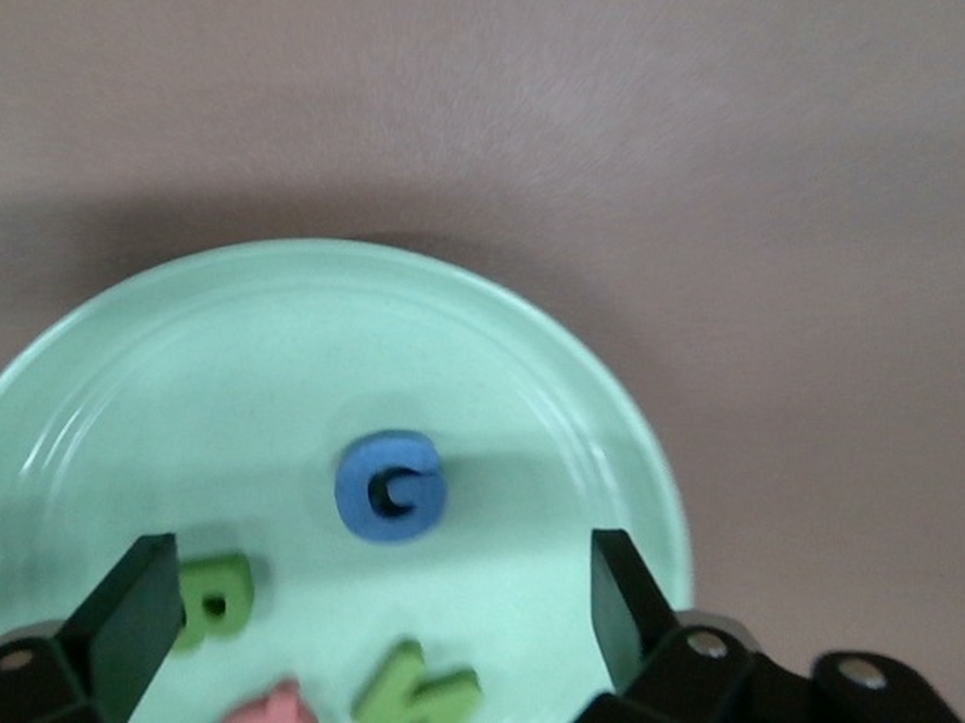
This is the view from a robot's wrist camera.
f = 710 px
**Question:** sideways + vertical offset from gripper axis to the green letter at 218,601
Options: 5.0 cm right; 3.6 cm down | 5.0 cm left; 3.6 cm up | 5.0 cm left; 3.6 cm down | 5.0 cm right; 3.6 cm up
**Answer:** 5.0 cm left; 3.6 cm down

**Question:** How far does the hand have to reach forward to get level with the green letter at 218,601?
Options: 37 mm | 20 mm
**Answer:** 37 mm

